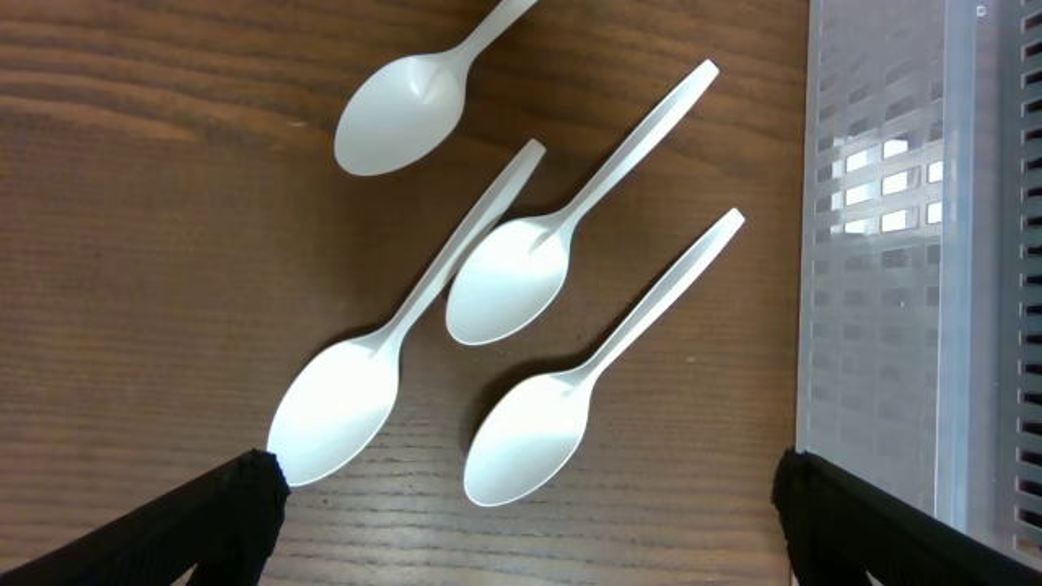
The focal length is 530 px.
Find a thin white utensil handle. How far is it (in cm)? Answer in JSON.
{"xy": [704, 251], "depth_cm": 23.5}
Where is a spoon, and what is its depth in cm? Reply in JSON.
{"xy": [508, 284], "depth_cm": 21.1}
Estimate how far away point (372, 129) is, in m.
0.203
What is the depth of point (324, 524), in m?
0.210
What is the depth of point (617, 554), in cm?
22.7
